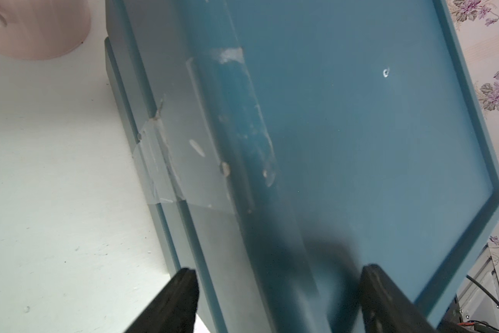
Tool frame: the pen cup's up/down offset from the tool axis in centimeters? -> up: 8.0 cm
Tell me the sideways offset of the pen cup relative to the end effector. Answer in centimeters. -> left: 17.0 cm
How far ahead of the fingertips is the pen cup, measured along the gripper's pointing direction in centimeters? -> 12.2 cm
